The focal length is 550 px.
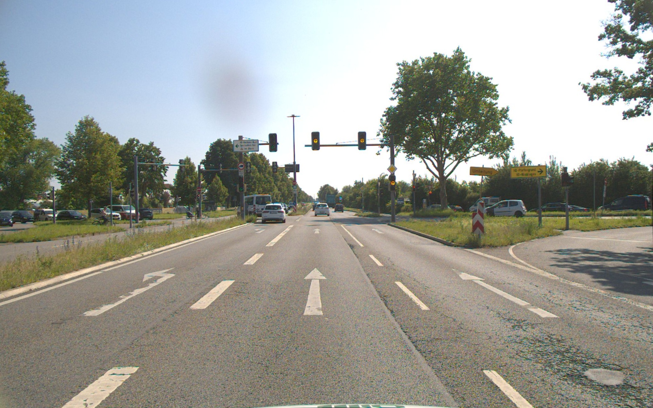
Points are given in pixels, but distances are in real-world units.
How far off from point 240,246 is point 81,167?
38688mm

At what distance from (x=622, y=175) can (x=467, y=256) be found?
1952 inches

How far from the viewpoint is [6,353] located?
5731 millimetres

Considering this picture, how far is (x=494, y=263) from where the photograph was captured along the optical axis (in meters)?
14.4

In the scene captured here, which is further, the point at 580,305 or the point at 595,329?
the point at 580,305

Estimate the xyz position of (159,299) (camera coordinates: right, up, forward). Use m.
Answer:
(-2.84, -1.56, 9.06)

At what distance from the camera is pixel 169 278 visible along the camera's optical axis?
1154cm

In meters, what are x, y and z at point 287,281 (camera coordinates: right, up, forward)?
(-0.91, -1.56, 11.17)

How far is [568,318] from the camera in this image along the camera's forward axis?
24.9ft

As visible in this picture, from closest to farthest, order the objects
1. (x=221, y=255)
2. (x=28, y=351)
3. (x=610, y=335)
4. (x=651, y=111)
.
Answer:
(x=28, y=351), (x=610, y=335), (x=221, y=255), (x=651, y=111)

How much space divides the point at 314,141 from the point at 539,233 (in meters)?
21.9

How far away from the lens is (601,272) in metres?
12.9

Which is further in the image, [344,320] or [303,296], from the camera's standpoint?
[303,296]

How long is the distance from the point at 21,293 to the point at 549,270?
11.1 metres

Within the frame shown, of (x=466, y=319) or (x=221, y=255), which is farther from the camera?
(x=221, y=255)

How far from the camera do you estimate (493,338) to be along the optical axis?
643 centimetres

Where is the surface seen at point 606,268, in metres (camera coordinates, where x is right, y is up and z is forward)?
(6.87, -1.62, 13.71)

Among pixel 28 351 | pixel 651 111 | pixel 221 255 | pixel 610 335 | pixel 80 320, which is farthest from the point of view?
pixel 651 111

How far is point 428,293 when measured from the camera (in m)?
9.73

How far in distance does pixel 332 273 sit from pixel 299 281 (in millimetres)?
1430

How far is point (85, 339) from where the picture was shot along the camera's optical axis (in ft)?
21.0

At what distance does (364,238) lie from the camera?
24.3 m

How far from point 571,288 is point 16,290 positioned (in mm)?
9947
